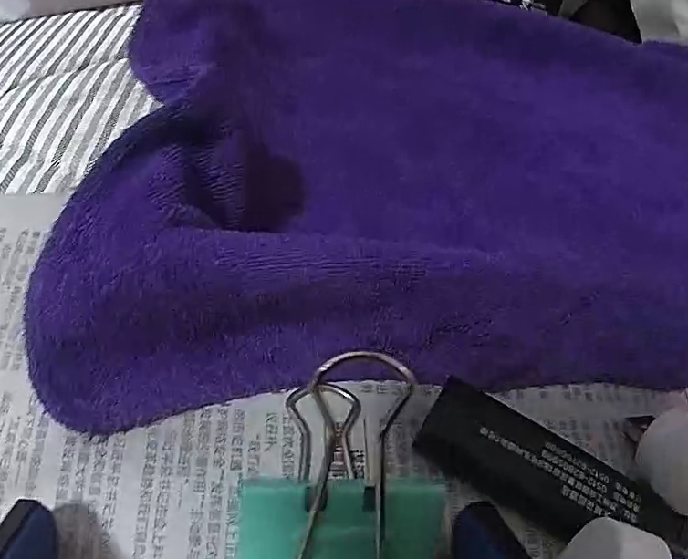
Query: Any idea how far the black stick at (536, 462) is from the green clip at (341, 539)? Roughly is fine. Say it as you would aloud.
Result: Five centimetres.
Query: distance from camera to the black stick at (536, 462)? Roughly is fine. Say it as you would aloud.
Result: Twelve centimetres.
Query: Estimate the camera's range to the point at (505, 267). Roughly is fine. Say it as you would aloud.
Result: Thirteen centimetres.
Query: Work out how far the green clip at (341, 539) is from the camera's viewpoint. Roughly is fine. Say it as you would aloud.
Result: Ten centimetres.
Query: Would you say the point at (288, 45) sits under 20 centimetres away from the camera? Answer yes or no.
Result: No.
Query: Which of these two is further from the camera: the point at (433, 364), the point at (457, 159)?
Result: The point at (457, 159).
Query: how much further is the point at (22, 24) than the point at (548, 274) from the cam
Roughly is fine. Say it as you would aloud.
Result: Fifteen centimetres.
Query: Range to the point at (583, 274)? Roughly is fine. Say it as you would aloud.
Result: Thirteen centimetres.
